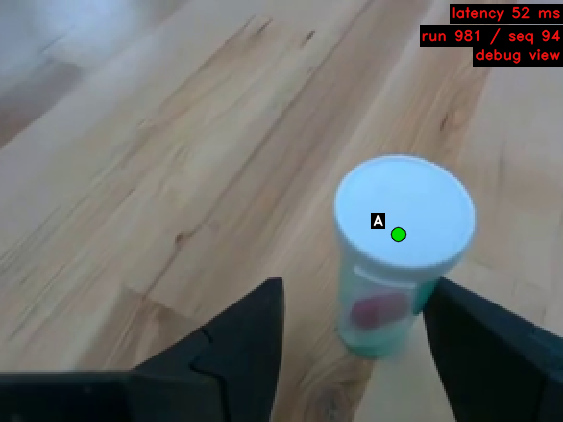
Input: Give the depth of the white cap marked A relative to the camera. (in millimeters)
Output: Around 73mm.
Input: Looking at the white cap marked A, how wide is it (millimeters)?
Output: Around 26mm.
